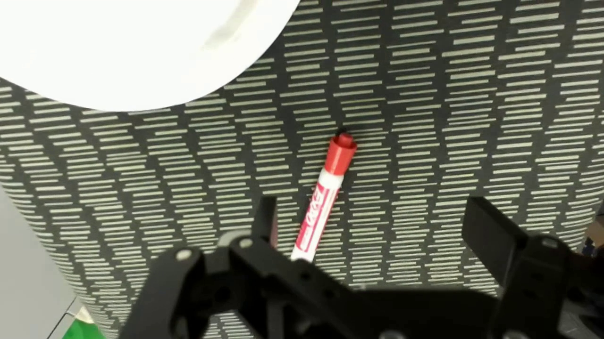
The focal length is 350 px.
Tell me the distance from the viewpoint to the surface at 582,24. It's about 0.202 meters away.
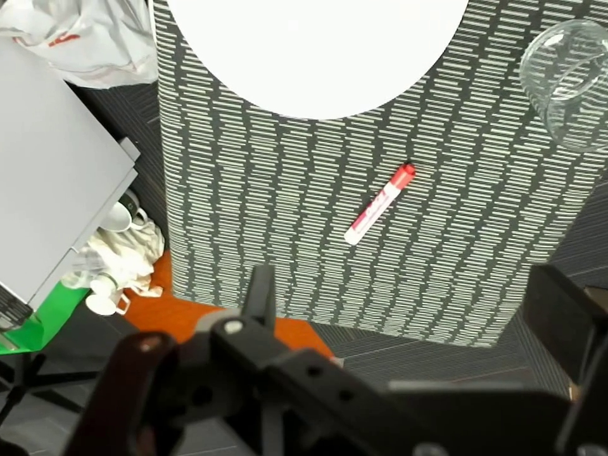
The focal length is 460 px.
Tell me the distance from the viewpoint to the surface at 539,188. It's about 0.498 meters away.
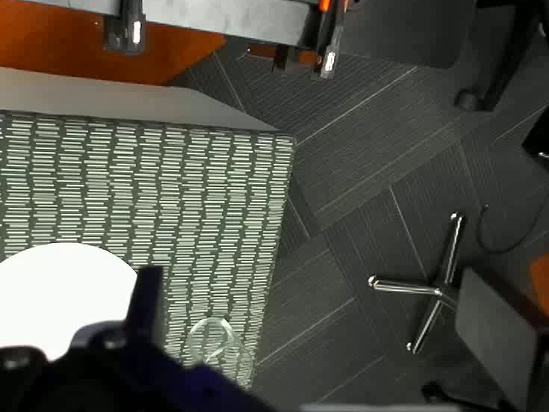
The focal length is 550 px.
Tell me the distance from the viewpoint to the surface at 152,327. It's about 0.123 meters away.
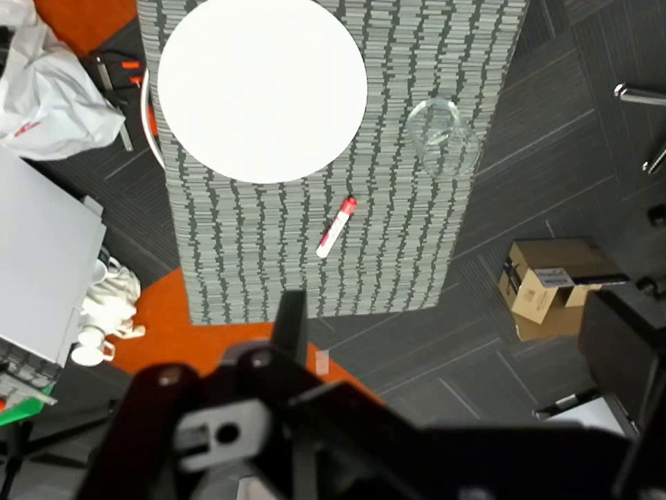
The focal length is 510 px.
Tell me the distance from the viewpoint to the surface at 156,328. It's about 1.788 meters away.
